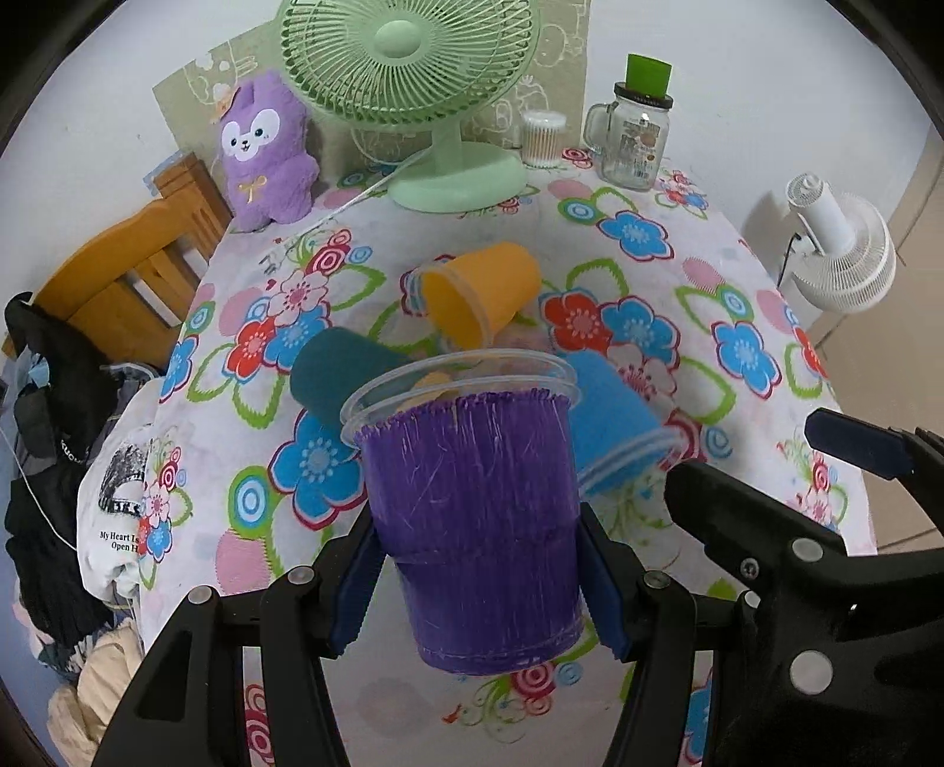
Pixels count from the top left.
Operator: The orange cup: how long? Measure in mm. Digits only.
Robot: 90
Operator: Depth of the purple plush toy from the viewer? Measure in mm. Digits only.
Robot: 316
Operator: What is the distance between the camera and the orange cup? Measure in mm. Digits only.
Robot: 220
